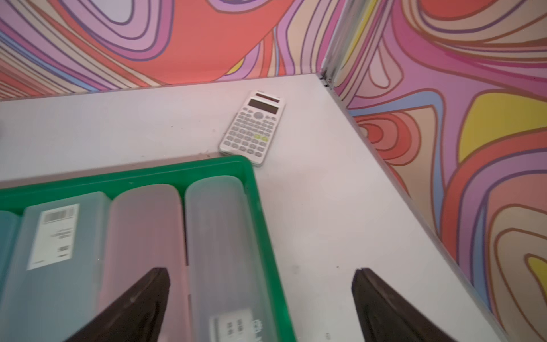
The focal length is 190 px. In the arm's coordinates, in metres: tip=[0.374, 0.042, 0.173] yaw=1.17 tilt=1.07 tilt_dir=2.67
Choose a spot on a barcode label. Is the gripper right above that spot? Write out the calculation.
Barcode label: at (55, 229)
Going straight down, the gripper lands at: (253, 296)
Offset right in the picture ≈ -0.213 m
Offset up in the picture ≈ 0.053 m
Picture right, in the arm's axes = (cos(yaw), sin(yaw)) = (cos(1.17), sin(1.17)) = (0.390, 0.921)
Picture up, in the arm's axes = (-sin(yaw), cos(yaw)) = (-0.921, 0.390)
Move = offset right · picture right + offset up · picture up = -0.213 · (0.390, 0.921) + 0.053 · (-0.921, 0.390) = (-0.132, -0.176) m
New position = tip + move = (0.374, 0.042) + (-0.132, -0.176) = (0.242, -0.134) m
Distance to move = √((-0.132)² + (-0.176)²) = 0.220 m
Lined up (within 0.02 m)? 0.220 ≥ 0.02, so no
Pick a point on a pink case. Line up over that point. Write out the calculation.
Pink case: at (145, 233)
Going straight down, the gripper lands at: (253, 296)
Offset right in the picture ≈ -0.122 m
Offset up in the picture ≈ 0.054 m
Picture right, in the arm's axes = (cos(yaw), sin(yaw)) = (cos(1.17), sin(1.17)) = (0.390, 0.921)
Picture up, in the arm's axes = (-sin(yaw), cos(yaw)) = (-0.921, 0.390)
Move = offset right · picture right + offset up · picture up = -0.122 · (0.390, 0.921) + 0.054 · (-0.921, 0.390) = (-0.097, -0.091) m
New position = tip + move = (0.374, 0.042) + (-0.097, -0.091) = (0.277, -0.049) m
Distance to move = √((-0.097)² + (-0.091)²) = 0.133 m
Lined up before the move (within 0.02 m)? 0.133 ≥ 0.02, so no
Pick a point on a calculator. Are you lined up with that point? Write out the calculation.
Calculator: at (248, 138)
Going straight down, the gripper lands at: (253, 296)
Offset right in the picture ≈ -0.019 m
Offset up in the picture ≈ 0.224 m
Picture right, in the arm's axes = (cos(yaw), sin(yaw)) = (cos(1.17), sin(1.17)) = (0.390, 0.921)
Picture up, in the arm's axes = (-sin(yaw), cos(yaw)) = (-0.921, 0.390)
Move = offset right · picture right + offset up · picture up = -0.019 · (0.390, 0.921) + 0.224 · (-0.921, 0.390) = (-0.214, 0.070) m
New position = tip + move = (0.374, 0.042) + (-0.214, 0.070) = (0.160, 0.112) m
Distance to move = √((-0.214)² + 0.070²) = 0.225 m
Lined up (within 0.02 m)? 0.225 ≥ 0.02, so no
